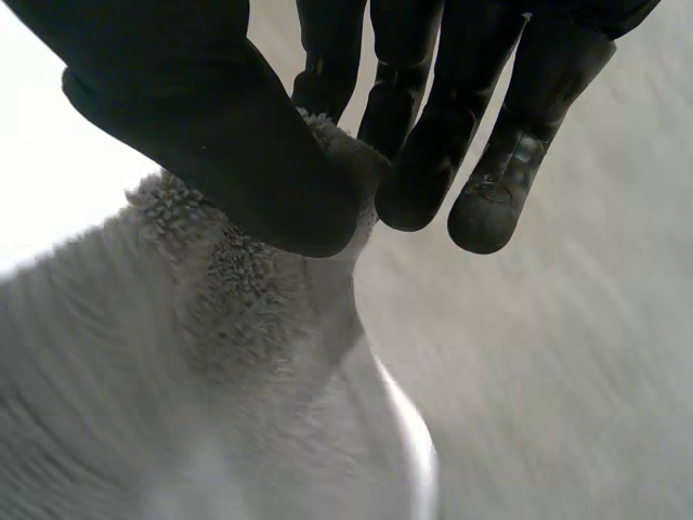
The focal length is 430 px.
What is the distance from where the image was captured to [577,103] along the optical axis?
50.6 centimetres

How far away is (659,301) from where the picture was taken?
540 mm

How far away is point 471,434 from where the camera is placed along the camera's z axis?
0.638 meters

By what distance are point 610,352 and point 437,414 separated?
0.253m

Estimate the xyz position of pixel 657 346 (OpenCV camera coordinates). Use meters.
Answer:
(0.412, 0.117, 0.552)

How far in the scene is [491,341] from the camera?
1.968ft

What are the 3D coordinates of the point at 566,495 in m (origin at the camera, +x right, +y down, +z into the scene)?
(0.332, 0.355, 0.626)

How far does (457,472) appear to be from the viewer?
0.658 metres

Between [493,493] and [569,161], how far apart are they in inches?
19.74

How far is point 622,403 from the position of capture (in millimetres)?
579

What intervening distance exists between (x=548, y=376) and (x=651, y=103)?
0.367 metres

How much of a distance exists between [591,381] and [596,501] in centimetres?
19.2

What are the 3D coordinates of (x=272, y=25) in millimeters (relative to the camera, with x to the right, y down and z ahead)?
(-94, -307, 564)

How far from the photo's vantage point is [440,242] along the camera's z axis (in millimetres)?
583

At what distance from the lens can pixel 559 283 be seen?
0.562 metres

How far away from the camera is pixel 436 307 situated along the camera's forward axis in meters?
0.606

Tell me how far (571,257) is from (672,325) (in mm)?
156

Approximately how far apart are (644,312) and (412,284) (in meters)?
0.301
